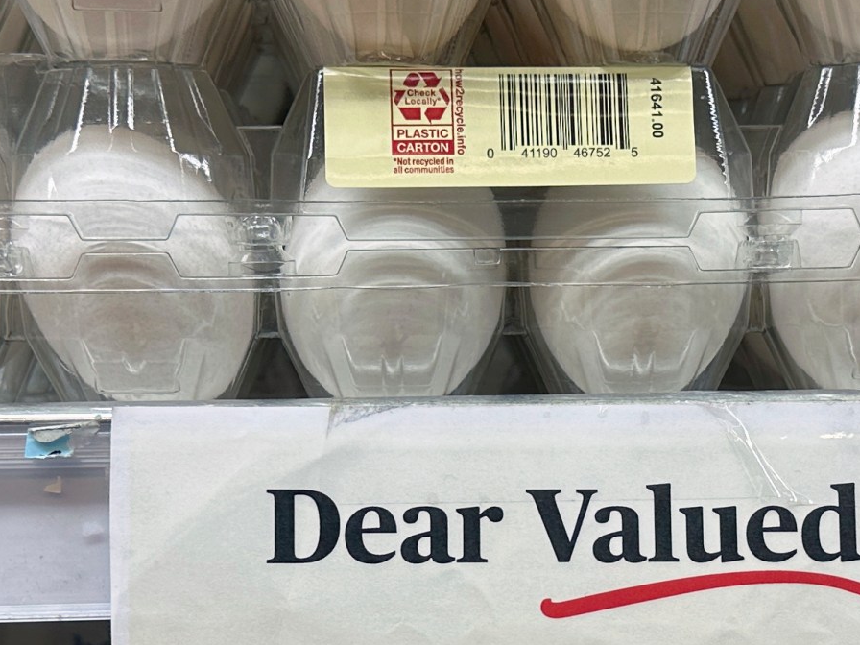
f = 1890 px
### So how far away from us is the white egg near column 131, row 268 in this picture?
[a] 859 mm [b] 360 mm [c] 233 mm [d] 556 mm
b

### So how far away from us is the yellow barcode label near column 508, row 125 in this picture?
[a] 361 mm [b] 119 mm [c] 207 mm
a

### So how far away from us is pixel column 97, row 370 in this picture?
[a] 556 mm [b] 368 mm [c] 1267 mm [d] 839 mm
b

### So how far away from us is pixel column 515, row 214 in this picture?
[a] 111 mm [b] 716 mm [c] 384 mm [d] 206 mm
c

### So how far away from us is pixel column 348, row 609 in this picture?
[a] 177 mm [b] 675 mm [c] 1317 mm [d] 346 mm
d

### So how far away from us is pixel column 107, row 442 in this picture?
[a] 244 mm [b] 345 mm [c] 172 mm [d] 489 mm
b

